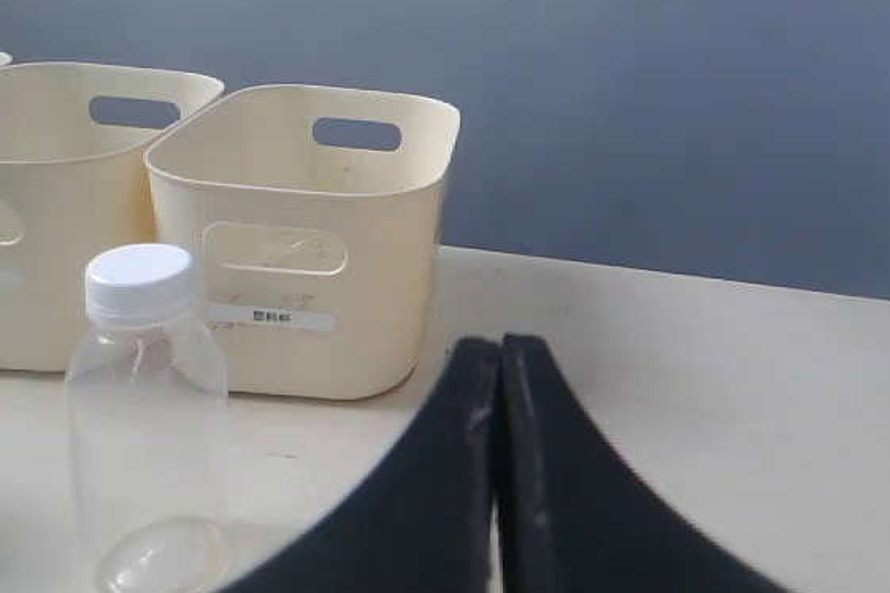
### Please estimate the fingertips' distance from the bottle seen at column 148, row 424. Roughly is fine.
~238 millimeters

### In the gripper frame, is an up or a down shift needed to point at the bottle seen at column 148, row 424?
down

